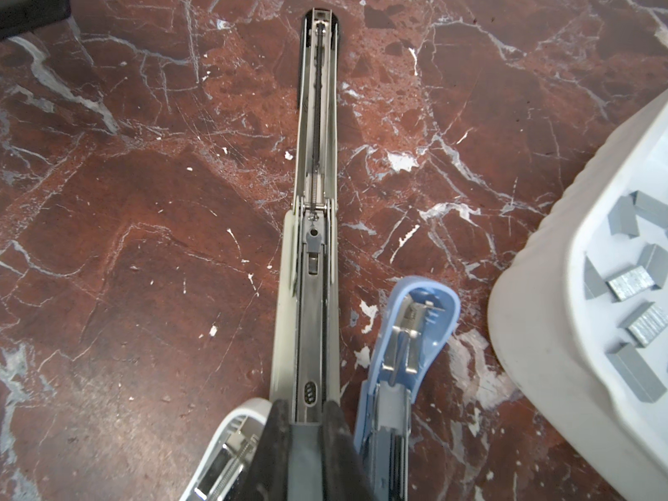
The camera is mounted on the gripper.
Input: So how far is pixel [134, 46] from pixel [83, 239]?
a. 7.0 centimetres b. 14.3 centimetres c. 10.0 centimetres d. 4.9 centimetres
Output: b
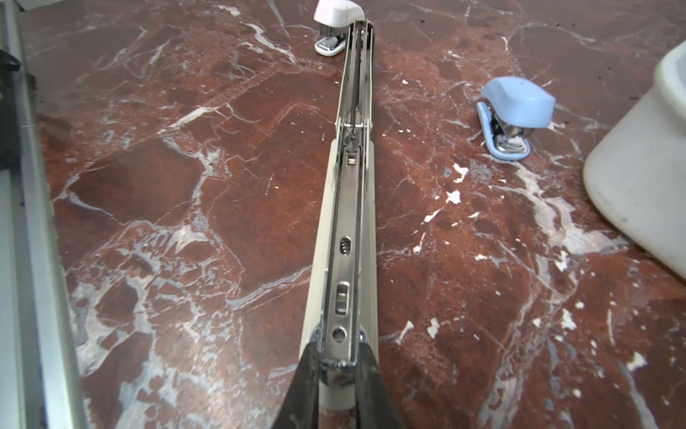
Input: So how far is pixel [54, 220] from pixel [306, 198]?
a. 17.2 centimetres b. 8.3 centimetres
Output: a
